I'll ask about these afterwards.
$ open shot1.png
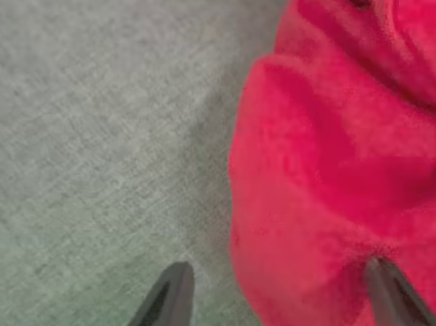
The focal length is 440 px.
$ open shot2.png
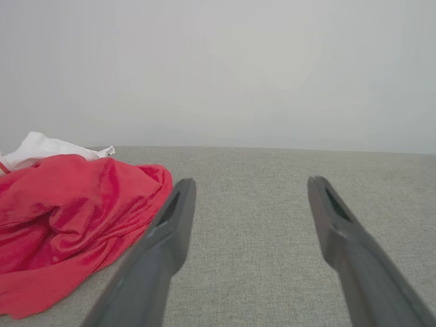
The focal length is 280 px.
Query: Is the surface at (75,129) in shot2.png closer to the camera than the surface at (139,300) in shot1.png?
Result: no
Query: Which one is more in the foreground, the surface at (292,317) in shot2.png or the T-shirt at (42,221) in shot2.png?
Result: the surface at (292,317) in shot2.png
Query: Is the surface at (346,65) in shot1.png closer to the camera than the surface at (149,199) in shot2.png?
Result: yes
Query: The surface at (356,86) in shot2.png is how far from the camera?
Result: 58.6 cm
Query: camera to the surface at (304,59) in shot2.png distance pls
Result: 55.8 cm
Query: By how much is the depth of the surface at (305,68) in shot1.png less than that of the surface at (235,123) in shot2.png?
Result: 52.6 cm
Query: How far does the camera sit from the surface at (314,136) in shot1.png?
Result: 10.2 cm
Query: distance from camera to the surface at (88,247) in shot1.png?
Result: 11.4 cm
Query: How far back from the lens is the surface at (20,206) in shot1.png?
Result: 11.3 cm
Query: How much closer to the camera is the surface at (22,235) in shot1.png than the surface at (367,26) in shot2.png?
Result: 41.2 cm
